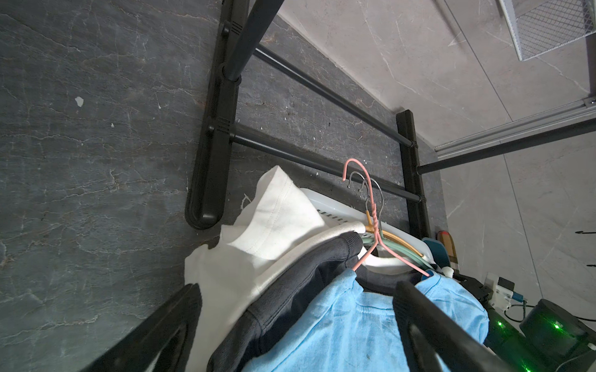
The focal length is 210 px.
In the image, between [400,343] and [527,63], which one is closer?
[400,343]

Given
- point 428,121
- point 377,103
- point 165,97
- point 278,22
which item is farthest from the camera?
point 428,121

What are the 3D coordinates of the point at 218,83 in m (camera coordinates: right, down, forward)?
(-0.111, -0.133, 0.285)

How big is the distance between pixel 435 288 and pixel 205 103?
41.3 centimetres

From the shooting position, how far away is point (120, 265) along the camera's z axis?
0.213 m

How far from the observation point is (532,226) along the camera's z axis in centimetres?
64.5

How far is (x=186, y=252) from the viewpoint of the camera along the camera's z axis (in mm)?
250

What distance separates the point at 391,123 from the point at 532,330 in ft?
1.662

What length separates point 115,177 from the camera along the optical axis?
0.223 meters

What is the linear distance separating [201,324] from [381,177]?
0.494 meters

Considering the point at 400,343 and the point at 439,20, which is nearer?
the point at 400,343

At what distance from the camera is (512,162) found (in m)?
0.713

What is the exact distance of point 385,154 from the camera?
583mm

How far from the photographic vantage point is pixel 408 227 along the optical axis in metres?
0.576

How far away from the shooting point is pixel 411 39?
484mm

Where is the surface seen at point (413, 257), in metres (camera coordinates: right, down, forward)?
(0.176, 0.102, 0.325)

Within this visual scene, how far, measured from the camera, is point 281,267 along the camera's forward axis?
177 millimetres

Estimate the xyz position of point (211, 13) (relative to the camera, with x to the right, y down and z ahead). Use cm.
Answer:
(-14.2, -26.5, 33.3)

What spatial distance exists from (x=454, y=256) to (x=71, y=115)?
2.804ft

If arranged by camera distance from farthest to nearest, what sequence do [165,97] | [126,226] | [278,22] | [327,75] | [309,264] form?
[327,75]
[278,22]
[165,97]
[126,226]
[309,264]

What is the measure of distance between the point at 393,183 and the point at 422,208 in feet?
0.324

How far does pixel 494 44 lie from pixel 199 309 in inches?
28.64

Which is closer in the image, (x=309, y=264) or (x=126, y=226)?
(x=309, y=264)
